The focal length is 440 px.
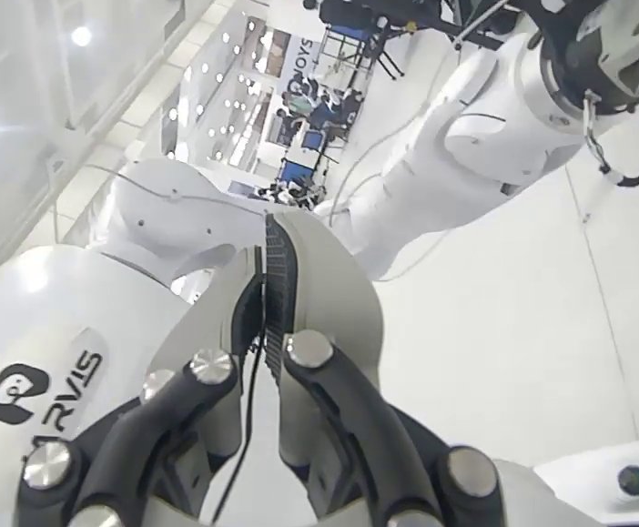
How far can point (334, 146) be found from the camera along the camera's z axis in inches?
235.87

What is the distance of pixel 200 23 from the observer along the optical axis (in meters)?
6.098

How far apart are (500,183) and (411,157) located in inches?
2.95

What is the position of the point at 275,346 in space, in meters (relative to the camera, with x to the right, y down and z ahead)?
(-0.010, 0.021, 0.115)

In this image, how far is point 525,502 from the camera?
16.06 inches

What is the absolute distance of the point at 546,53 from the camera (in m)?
0.267

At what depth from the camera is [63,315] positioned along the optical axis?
0.263 metres

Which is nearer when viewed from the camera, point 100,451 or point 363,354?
point 100,451

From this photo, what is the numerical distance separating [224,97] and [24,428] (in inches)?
266.80

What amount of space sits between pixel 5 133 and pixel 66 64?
3.447 ft

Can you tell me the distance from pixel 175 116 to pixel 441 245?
17.044 ft

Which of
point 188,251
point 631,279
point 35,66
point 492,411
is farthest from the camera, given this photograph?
point 35,66

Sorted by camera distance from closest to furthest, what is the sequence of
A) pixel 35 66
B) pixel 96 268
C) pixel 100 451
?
pixel 100 451
pixel 96 268
pixel 35 66

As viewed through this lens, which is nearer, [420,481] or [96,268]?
[420,481]

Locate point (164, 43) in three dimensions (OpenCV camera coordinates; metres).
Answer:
(-2.148, -3.202, 5.790)

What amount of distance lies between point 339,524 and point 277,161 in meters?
6.504

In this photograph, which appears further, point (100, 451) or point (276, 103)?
point (276, 103)

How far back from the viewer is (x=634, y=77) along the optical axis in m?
0.220

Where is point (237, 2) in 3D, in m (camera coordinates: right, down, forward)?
(-1.165, -3.996, 6.228)

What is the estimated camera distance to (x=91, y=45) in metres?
4.509

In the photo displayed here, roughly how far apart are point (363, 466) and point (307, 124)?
6299 millimetres

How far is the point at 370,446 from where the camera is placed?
0.074 m

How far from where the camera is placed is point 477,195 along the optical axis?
1.317ft
